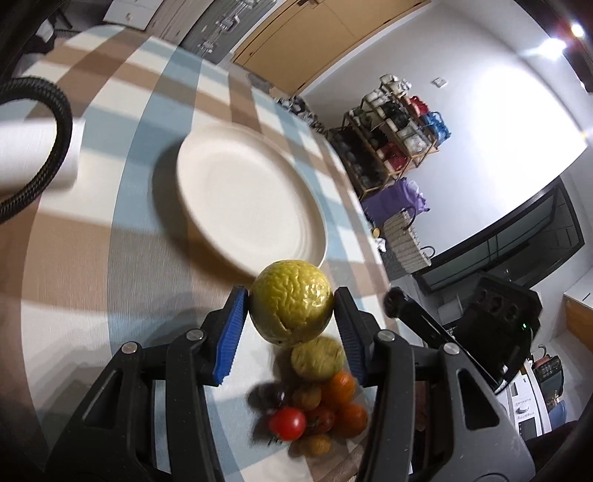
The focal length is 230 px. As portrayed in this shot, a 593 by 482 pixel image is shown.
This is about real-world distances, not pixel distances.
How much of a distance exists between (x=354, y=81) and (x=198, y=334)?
3.191 m

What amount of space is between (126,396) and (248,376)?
6.30 inches

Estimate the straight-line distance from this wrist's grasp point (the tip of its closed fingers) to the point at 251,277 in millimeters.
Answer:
116

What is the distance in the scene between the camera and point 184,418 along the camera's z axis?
39 millimetres

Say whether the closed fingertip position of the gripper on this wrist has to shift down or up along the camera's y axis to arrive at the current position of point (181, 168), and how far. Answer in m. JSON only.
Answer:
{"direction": "up", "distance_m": 0.102}

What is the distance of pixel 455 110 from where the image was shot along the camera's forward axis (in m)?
1.603

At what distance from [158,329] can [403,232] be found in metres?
1.375

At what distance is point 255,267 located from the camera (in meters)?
0.245

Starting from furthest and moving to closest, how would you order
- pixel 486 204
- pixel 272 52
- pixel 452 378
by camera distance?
pixel 272 52
pixel 486 204
pixel 452 378

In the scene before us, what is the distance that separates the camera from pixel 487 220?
147.6 centimetres

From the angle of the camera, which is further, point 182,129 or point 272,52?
point 272,52

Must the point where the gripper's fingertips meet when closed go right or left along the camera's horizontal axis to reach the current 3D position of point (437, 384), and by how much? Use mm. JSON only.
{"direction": "right", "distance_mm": 51}

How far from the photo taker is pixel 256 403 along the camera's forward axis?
166 millimetres

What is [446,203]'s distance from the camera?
1.737 m

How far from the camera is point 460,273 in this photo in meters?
2.888

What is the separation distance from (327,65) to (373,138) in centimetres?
159.6

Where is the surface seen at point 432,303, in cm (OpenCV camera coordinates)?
(229.0, 111.2, 306.3)

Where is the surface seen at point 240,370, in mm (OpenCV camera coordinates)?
(-44, 121, 176)

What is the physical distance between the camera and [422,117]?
1543 millimetres

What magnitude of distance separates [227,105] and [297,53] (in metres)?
2.826

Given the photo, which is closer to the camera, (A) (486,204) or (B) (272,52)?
(A) (486,204)

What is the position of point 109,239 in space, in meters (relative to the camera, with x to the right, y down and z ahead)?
(-0.145, 0.004, 0.143)

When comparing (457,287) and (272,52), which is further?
(457,287)

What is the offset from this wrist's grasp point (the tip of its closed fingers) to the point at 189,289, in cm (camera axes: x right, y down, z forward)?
(-8.6, 1.2, 5.0)

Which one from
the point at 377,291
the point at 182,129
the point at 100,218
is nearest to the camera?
the point at 100,218

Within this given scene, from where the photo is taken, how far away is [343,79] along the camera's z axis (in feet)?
8.253

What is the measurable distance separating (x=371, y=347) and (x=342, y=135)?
2.404 m
